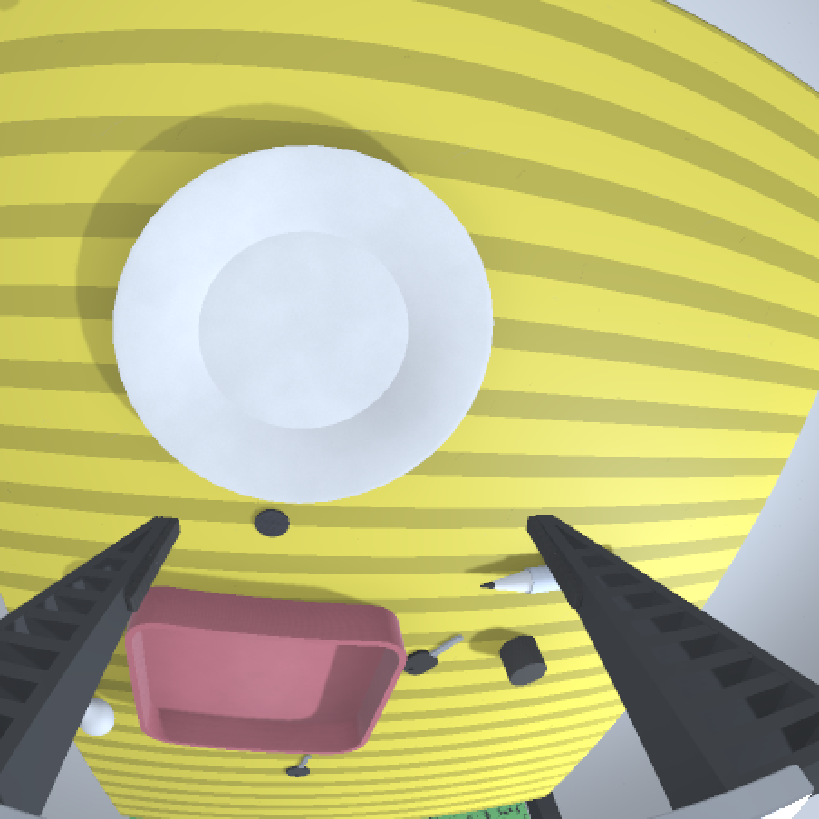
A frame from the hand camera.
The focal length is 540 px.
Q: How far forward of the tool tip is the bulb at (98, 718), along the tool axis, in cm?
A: About 14.7 cm.
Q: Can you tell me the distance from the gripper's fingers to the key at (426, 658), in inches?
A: My estimate: 11.8 in.
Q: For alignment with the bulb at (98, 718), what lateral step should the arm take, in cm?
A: Maybe 21.3 cm left.
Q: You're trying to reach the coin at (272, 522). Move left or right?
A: Left for the coin at (272, 522).
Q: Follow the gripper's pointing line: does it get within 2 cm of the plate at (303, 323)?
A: no
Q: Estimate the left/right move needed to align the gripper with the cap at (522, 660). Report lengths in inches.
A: Maybe 5.1 in right.
